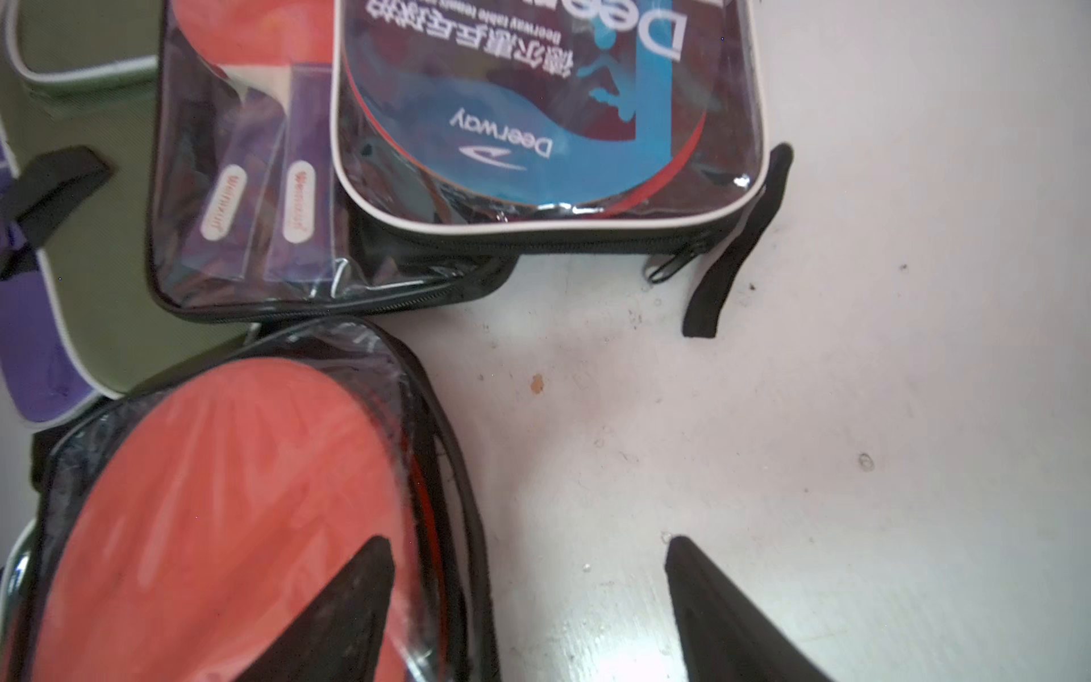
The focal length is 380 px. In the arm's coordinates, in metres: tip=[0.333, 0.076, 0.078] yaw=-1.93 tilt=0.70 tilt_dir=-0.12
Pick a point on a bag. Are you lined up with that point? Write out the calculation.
Bag: pixel (252, 515)
Where the gripper would land if lowered straight down: (560, 507)
Gap right in the picture ≈ -0.104 m
Gap up in the picture ≈ 0.001 m
Picture right, in the arm's axes = (cos(yaw), sin(yaw)) = (cos(-1.93), sin(-1.93)) = (-0.352, -0.936)
Picture up, in the arm's axes = (-sin(yaw), cos(yaw)) = (0.936, -0.352)
Move = gap right × picture right + gap up × picture up = -0.104 × (-0.352, -0.936) + 0.001 × (0.936, -0.352) = (0.038, 0.097) m
New position = tip + move = (0.333, 0.076) + (0.038, 0.097) = (0.371, 0.173) m
Length of the move = √(0.038² + 0.097²) = 0.104 m
Lined up (within 0.02 m)? 0.104 ≥ 0.02, so no
